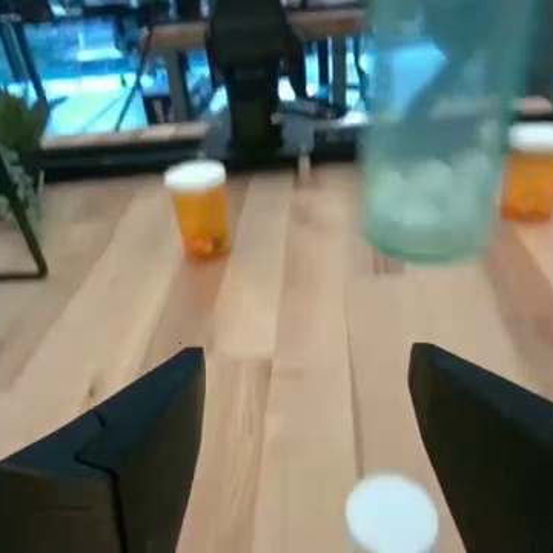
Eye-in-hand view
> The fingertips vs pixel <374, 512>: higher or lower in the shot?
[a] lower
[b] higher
b
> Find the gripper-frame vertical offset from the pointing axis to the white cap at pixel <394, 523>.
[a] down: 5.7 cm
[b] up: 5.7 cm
a
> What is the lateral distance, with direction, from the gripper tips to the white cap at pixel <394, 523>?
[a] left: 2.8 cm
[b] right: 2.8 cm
b
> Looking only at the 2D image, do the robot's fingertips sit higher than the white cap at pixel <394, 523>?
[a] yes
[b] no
a
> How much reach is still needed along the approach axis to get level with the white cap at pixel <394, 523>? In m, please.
0.012 m
